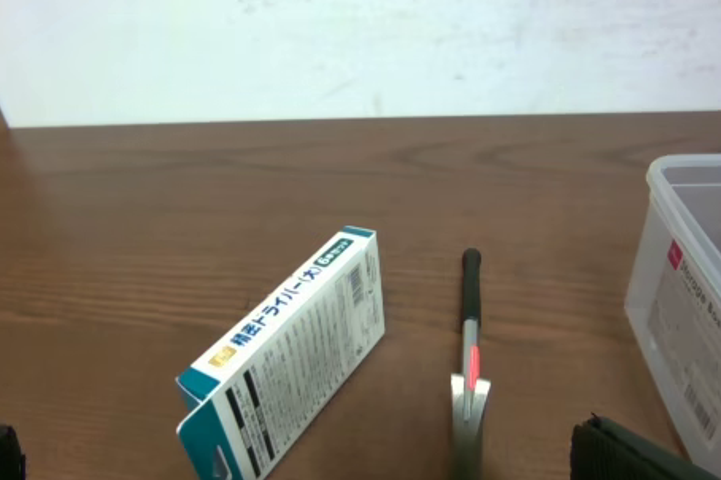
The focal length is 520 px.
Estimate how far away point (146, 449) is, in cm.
28.0
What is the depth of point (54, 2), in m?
0.58
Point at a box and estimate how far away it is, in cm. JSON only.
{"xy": [259, 383], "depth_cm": 23.0}
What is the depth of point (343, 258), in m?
0.27
